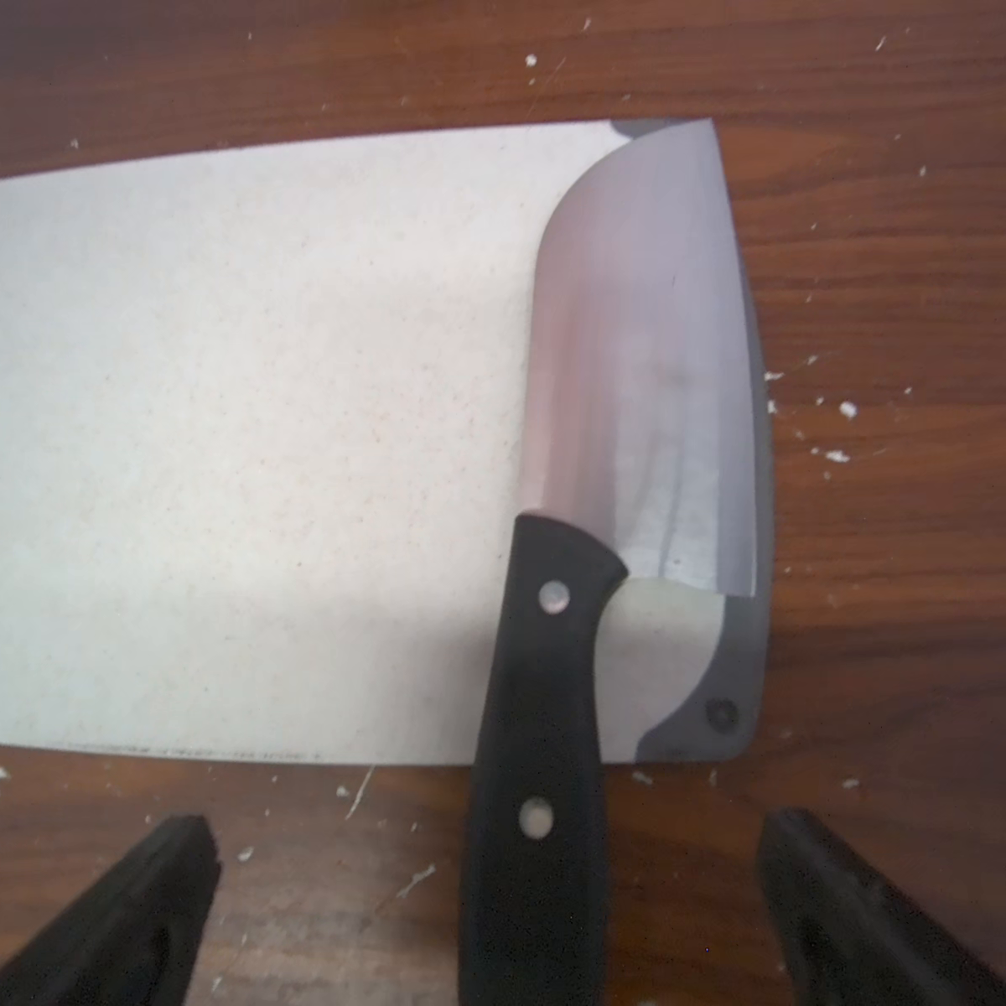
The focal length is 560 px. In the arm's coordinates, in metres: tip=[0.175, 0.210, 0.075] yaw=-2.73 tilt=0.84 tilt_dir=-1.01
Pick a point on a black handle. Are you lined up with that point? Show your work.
Black handle: at (530, 882)
Going straight down, the gripper lands at: (500, 797)
Error right in the image ≈ 0.007 m
Error up in the image ≈ -0.017 m
Image right, in the arm's axes = (cos(yaw), sin(yaw)) = (cos(-2.73), sin(-2.73)) = (-0.916, -0.400)
Image up, in the arm's axes = (-sin(yaw), cos(yaw)) = (0.400, -0.916)
Move = error right × image right + error up × image up = 0.007 × (-0.916, -0.400) + (-0.017) × (0.400, -0.916) = (-0.013, 0.013) m
Goal = tip + move = (0.175, 0.210) + (-0.013, 0.013) = (0.162, 0.223) m
Length of the move = √((-0.013)² + 0.013²) = 0.018 m
Lined up (within 0.02 m)? 0.018 < 0.02, so yes
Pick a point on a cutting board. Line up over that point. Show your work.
Cutting board: at (167, 539)
Going straight down, the gripper lands at: (500, 797)
Error right in the image ≈ -0.114 m
Error up in the image ≈ 0.071 m
Image right, in the arm's axes = (cos(yaw), sin(yaw)) = (cos(-2.73), sin(-2.73)) = (-0.916, -0.400)
Image up, in the arm's axes = (-sin(yaw), cos(yaw)) = (0.400, -0.916)
Move = error right × image right + error up × image up = -0.114 × (-0.916, -0.400) + 0.071 × (0.400, -0.916) = (0.133, -0.019) m
Goal = tip + move = (0.175, 0.210) + (0.133, -0.019) = (0.308, 0.191) m
Length of the move = √(0.133² + (-0.019)²) = 0.134 m
Lined up already (within 0.02 m)? 0.134 ≥ 0.02, so no
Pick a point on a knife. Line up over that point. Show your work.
Knife: at (636, 427)
Going straight down, the gripper lands at: (500, 797)
Error right in the image ≈ 0.043 m
Error up in the image ≈ 0.099 m
Image right, in the arm's axes = (cos(yaw), sin(yaw)) = (cos(-2.73), sin(-2.73)) = (-0.916, -0.400)
Image up, in the arm's axes = (-sin(yaw), cos(yaw)) = (0.400, -0.916)
Move = error right × image right + error up × image up = 0.043 × (-0.916, -0.400) + 0.099 × (0.400, -0.916) = (0.000, -0.108) m
Goal = tip + move = (0.175, 0.210) + (0.000, -0.108) = (0.175, 0.102) m
Length of the move = √(0.000² + (-0.108)²) = 0.108 m
Lined up already (within 0.02 m)? 0.108 ≥ 0.02, so no
